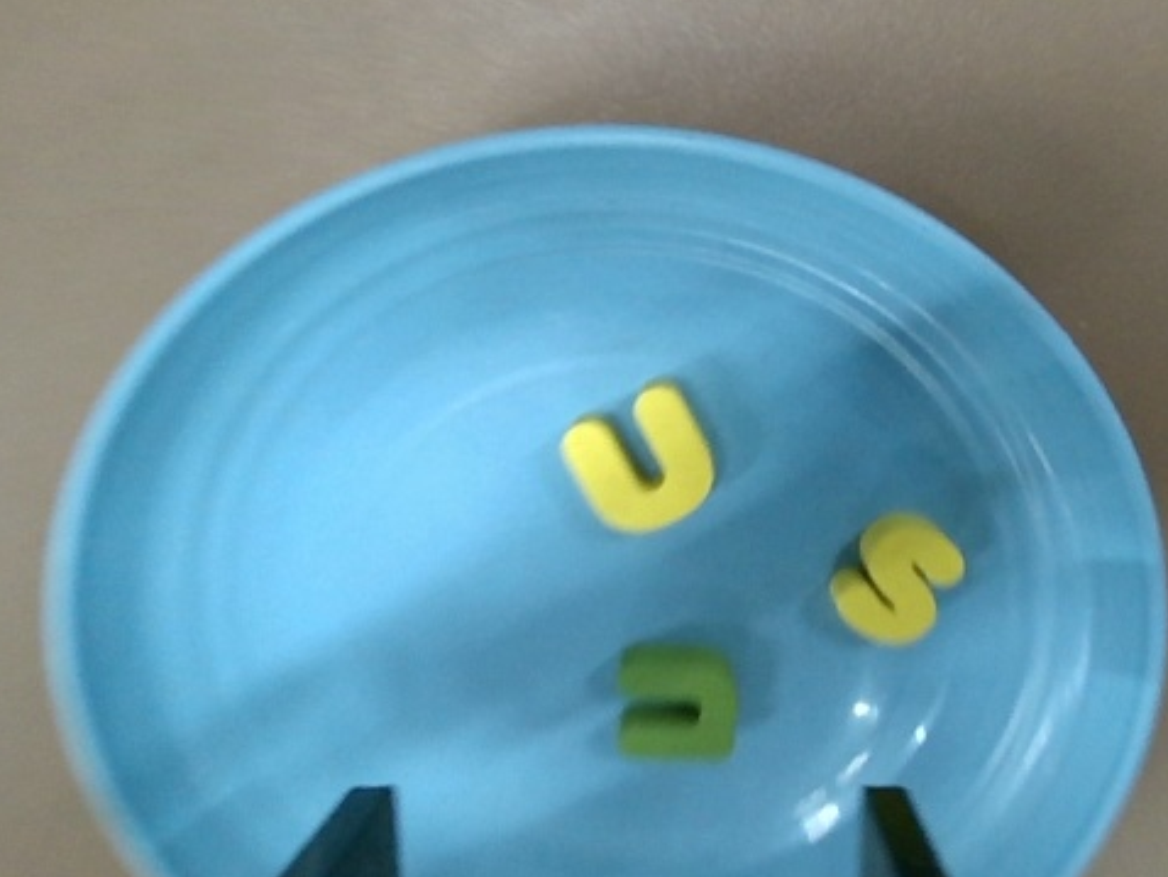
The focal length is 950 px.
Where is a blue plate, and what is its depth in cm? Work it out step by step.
Pixel: (270, 480)
Edge pixels: (45, 582), (1166, 582)
Size in pixels = 1166 - 45 = 1121 px
Real size: about 19.3 cm
Depth = focal length * real size / size in pixels = 950 * 19.3 / 1121 = 16.4 cm
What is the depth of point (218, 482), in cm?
16.6
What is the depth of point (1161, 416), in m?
0.181
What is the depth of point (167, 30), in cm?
15.4
